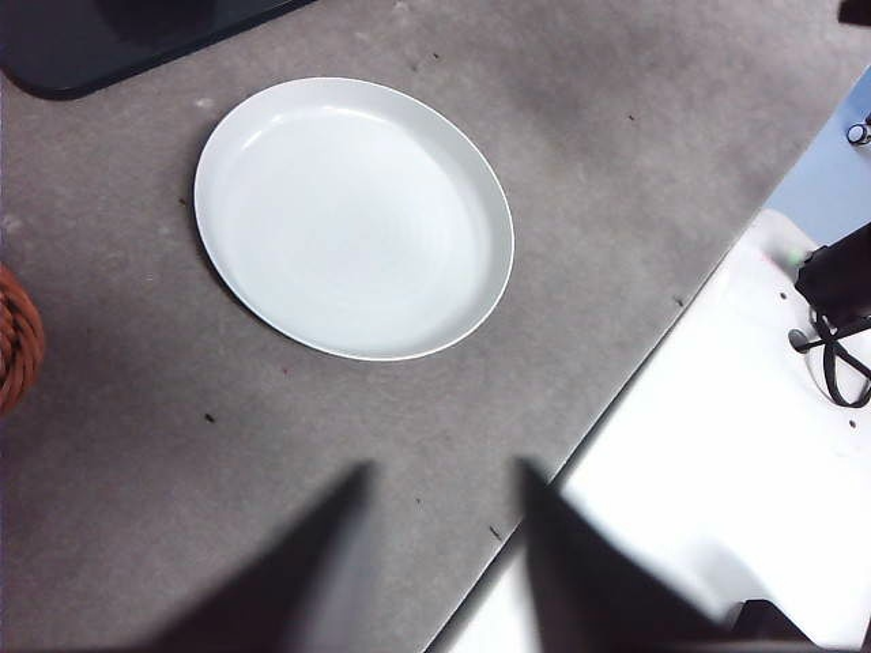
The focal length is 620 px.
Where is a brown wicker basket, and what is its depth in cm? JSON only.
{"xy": [22, 336], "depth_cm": 23.1}
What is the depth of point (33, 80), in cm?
32.7
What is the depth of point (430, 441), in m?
0.338
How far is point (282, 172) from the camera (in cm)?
36.2
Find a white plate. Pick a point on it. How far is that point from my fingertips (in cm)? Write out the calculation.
Where the fingertips would meet: at (450, 475), depth ≈ 12.3 cm
White plate: at (355, 218), depth ≈ 36.9 cm
Ahead = object depth - fingertip depth = 36.9 - 12.3 = 24.6 cm
Right of the fingertips ≈ -5.5 cm
Down from the fingertips ≈ -9.5 cm
Total distance = √(ahead² + right² + down²) = √(24.6² + (-5.5)² + (-9.5)²) = 26.9 cm
